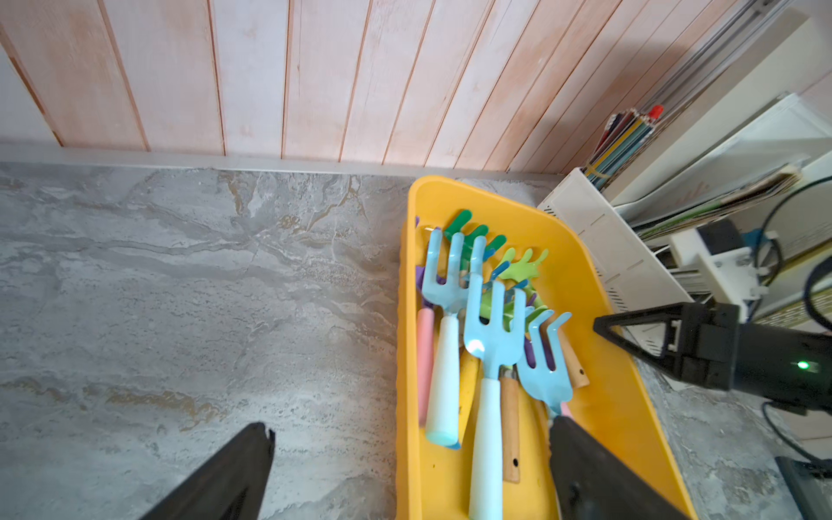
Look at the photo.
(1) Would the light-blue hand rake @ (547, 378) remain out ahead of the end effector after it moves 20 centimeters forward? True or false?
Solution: false
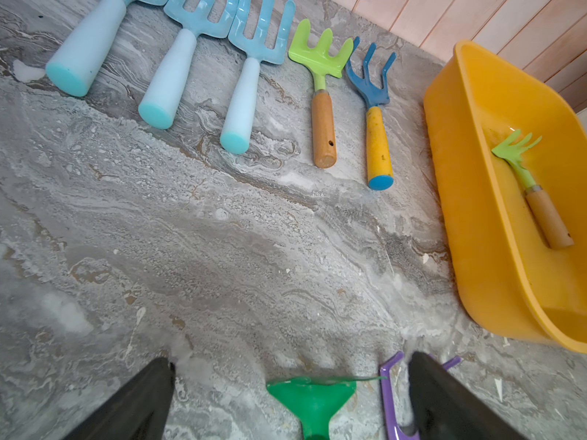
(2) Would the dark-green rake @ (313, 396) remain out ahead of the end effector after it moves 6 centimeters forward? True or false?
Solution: false
